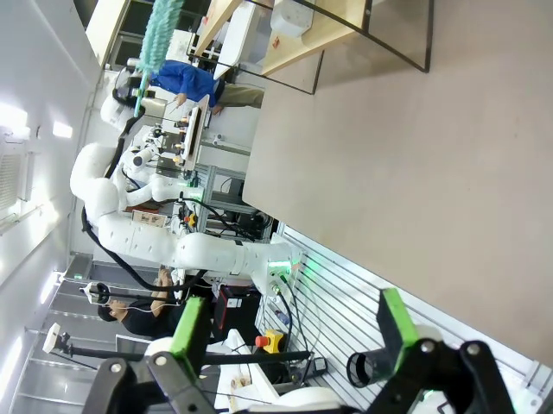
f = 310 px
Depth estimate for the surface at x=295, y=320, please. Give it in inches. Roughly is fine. 39in
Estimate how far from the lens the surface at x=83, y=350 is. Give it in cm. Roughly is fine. 49cm
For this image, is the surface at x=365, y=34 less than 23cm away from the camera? nope
